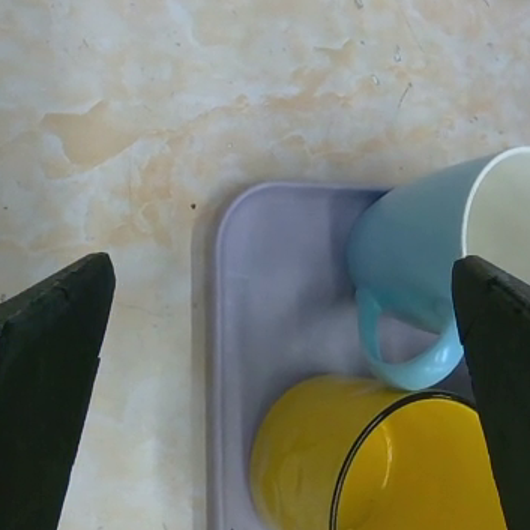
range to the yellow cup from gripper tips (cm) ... 18
